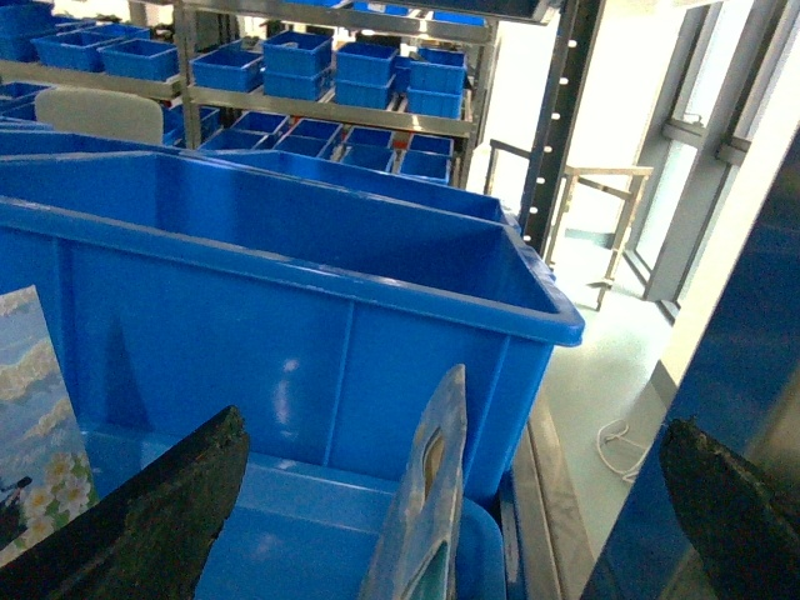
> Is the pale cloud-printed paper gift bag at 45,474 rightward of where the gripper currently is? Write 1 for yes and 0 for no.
0
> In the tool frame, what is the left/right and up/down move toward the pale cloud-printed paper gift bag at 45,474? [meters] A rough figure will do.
Go 0.21 m to the left and 0.14 m down.
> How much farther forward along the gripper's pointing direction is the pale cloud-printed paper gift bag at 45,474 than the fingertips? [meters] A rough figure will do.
0.11 m or so.
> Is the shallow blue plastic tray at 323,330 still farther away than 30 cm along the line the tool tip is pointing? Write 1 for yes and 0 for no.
0
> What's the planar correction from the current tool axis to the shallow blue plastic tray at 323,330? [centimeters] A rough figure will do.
In the gripper's frame, pointing the fingers straight at the shallow blue plastic tray at 323,330 calls for a shift of 7 cm to the left and 10 cm down.
